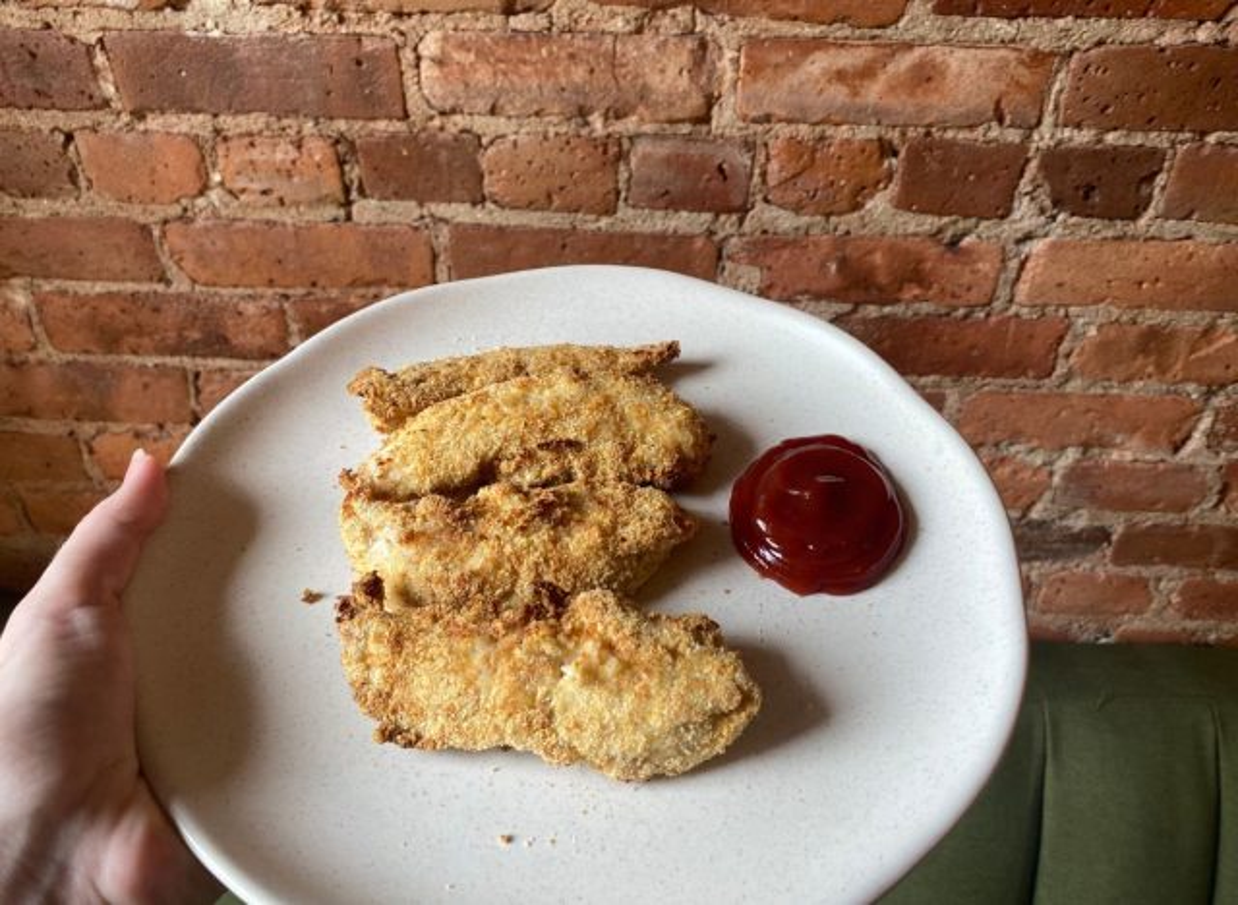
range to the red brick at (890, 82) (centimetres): 107
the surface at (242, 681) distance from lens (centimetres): 89
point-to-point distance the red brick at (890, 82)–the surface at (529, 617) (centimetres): 44
